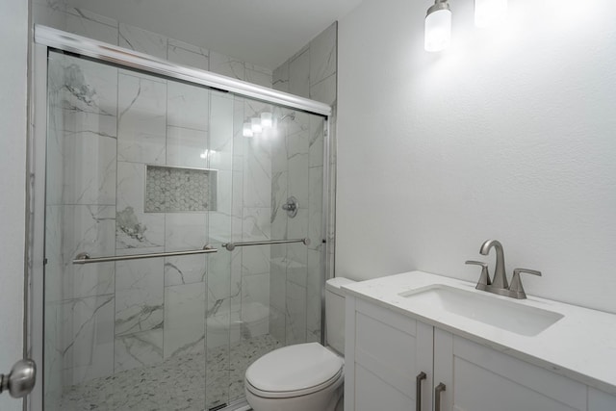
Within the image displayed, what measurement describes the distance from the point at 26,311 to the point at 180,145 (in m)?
0.98

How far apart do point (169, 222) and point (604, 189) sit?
1861 mm

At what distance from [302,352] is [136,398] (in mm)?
996

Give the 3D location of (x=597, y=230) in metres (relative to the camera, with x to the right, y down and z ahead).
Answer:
(0.89, 0.08, 0.85)

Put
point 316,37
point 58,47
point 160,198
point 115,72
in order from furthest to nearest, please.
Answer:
point 316,37 > point 160,198 > point 115,72 > point 58,47

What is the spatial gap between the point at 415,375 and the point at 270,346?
128 cm

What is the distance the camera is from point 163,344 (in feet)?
5.57

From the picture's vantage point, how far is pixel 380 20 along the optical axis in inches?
61.5

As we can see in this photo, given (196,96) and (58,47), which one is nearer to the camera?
(58,47)

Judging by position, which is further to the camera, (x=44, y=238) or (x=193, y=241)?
(x=193, y=241)

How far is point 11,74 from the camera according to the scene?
0.61m

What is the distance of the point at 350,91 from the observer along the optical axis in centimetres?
176

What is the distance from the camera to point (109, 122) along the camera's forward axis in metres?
1.58

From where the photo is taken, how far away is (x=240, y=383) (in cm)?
166

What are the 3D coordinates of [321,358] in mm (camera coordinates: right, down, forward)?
(73, 795, 1440)

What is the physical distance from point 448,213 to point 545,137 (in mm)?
433

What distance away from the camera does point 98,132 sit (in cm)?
158

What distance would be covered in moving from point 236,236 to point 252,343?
71cm

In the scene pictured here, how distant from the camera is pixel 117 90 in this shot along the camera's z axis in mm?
1516

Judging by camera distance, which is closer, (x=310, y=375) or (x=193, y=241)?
(x=310, y=375)

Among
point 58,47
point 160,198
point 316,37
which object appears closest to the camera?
point 58,47

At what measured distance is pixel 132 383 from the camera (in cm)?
165

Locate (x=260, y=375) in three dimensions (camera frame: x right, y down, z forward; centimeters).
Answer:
(-22, 78, 127)
